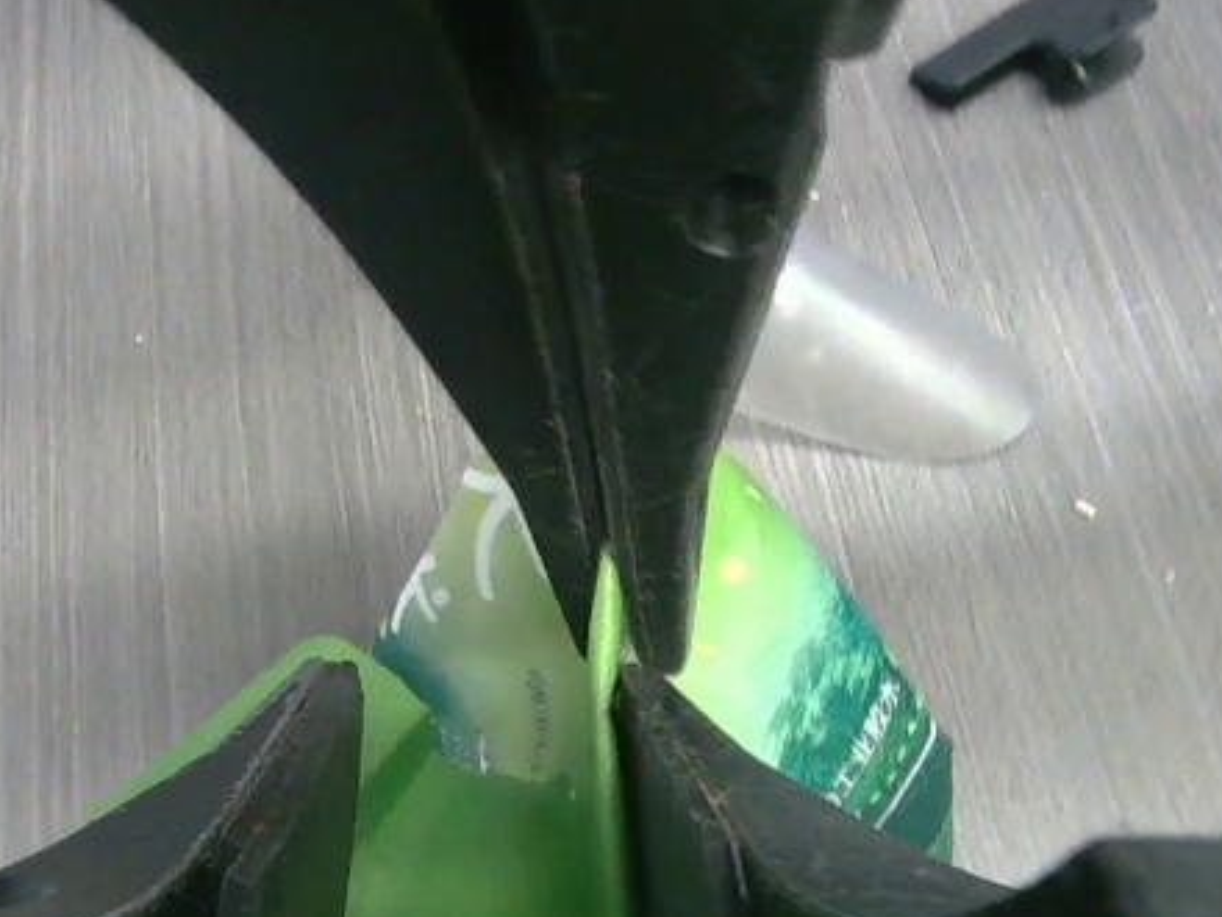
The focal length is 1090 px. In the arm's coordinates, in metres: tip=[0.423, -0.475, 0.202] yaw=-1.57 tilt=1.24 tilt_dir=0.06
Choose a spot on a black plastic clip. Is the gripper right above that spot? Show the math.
Black plastic clip: pixel (1067, 34)
Where the gripper would land: (598, 837)
Error right in the image: about 0.168 m
Error up in the image: about 0.255 m
Image right, in the arm's axes = (cos(yaw), sin(yaw)) = (cos(-1.57), sin(-1.57)) = (0.001, -1.000)
Image up, in the arm's axes = (-sin(yaw), cos(yaw)) = (1.000, 0.001)
Move = error right * image right + error up * image up = 0.168 * (0.001, -1.000) + 0.255 * (1.000, 0.001) = (0.255, -0.168) m
New position = tip + move = (0.423, -0.475) + (0.255, -0.168) = (0.678, -0.643) m
Length of the move = sqrt(0.255^2 + (-0.168)^2) = 0.305 m
Lined up (within 0.02 m)? 0.305 >= 0.02, so no
